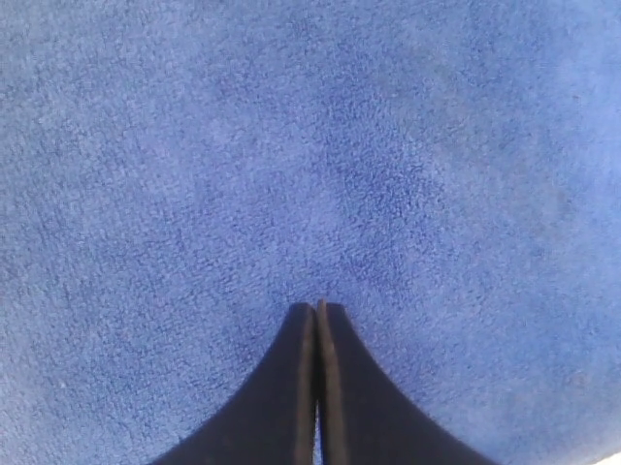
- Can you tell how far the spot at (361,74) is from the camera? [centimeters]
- ~12.6cm
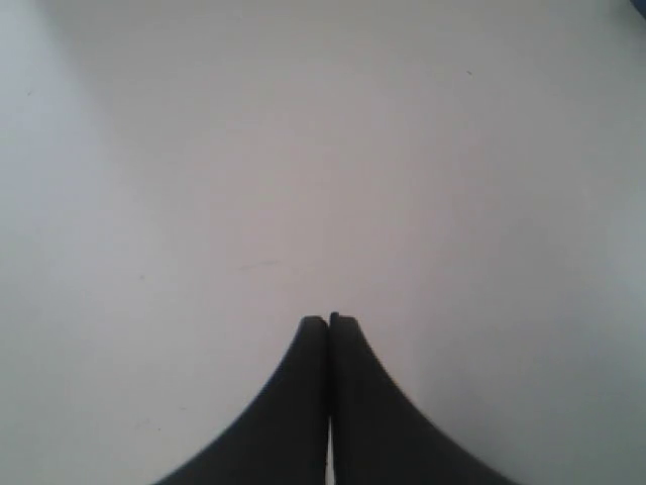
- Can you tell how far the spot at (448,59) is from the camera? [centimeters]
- ~40.5cm
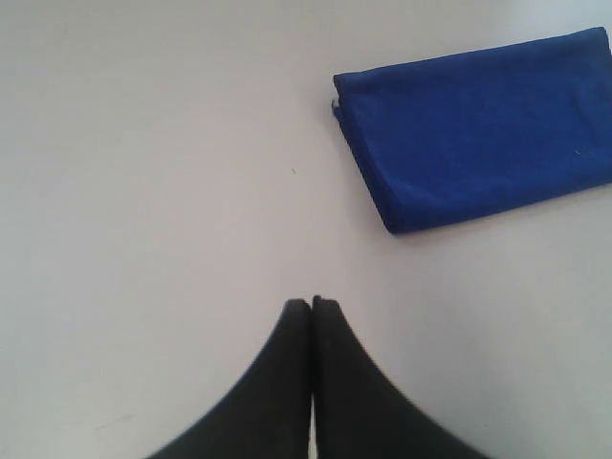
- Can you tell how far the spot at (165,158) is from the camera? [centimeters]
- ~41.9cm
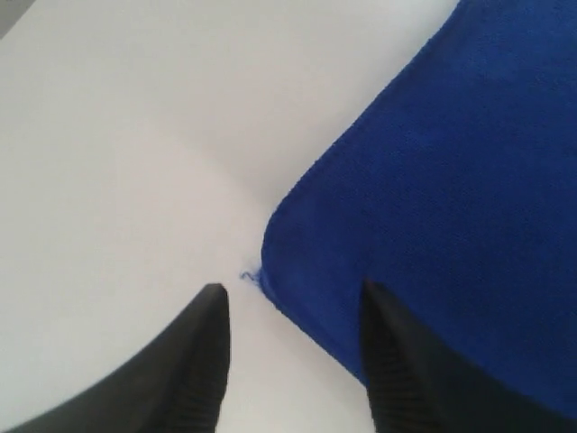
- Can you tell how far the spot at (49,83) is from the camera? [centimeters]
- ~28.9cm
